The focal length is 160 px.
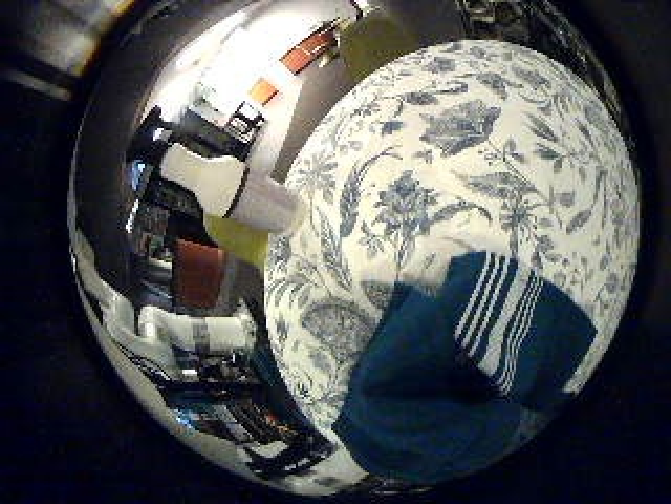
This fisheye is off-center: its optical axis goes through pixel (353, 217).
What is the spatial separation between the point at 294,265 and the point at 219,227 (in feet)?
2.214

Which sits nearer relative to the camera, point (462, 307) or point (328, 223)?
point (462, 307)

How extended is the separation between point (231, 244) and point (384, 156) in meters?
0.841

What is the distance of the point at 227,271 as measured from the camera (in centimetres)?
190.6

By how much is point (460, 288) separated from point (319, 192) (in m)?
0.222

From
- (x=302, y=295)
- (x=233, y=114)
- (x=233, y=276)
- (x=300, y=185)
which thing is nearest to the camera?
(x=302, y=295)

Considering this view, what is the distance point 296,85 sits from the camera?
331.4cm

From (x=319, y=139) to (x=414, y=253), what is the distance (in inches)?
10.74

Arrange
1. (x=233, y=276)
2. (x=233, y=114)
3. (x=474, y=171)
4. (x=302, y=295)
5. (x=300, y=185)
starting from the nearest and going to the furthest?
(x=474, y=171) < (x=302, y=295) < (x=300, y=185) < (x=233, y=276) < (x=233, y=114)

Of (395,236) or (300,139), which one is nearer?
(395,236)

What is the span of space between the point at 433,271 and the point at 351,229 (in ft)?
0.349

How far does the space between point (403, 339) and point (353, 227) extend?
134mm

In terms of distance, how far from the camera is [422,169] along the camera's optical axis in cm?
17.7

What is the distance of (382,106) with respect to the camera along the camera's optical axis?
0.241m

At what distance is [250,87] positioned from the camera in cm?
299.8

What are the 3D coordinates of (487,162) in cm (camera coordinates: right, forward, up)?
(14.8, 14.0, 5.5)

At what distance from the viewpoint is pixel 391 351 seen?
80 millimetres

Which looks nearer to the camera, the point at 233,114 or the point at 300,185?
the point at 300,185

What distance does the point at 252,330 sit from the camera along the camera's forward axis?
0.306 m

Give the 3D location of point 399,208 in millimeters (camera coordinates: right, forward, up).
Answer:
(49, 175, 3)

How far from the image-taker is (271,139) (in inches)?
103.20

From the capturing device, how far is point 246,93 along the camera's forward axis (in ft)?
9.953

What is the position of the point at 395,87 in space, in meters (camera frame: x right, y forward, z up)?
(0.074, 0.244, 0.235)
